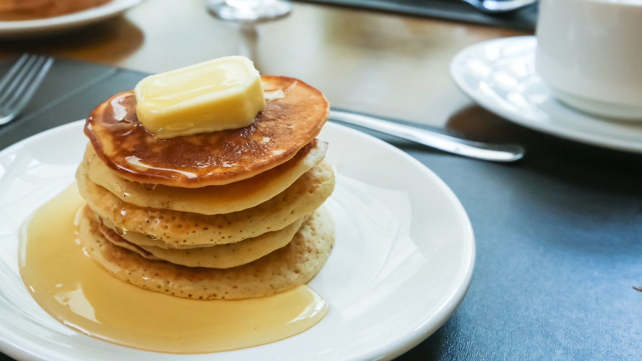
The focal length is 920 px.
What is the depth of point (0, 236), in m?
0.380
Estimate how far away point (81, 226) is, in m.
0.390
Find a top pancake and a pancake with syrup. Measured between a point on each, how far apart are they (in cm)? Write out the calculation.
Top pancake: pixel (209, 147), depth: about 37.2 cm
Pancake with syrup: pixel (207, 224), depth: about 36.9 cm
Offset in the image plane: about 3.1 cm
Depth offset = 37.2 - 36.9 = 0.3 cm
Total distance = sqrt(offset in the image plane^2 + depth offset^2) = sqrt(3.1^2 + 0.3^2) = 3.1 cm
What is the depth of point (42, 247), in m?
0.380
